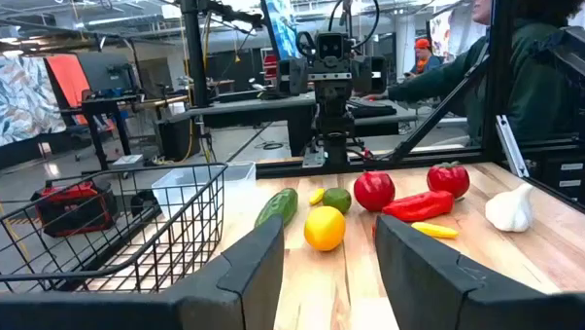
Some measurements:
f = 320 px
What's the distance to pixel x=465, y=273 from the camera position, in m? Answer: The depth is 0.064m.
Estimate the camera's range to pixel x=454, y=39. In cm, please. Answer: Somewhere near 466.0cm.
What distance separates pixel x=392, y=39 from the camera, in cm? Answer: About 493.0cm.
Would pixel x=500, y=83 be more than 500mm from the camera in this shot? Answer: yes
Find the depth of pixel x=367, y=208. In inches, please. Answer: Its depth is about 21.2in.
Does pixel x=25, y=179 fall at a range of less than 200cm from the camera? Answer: no
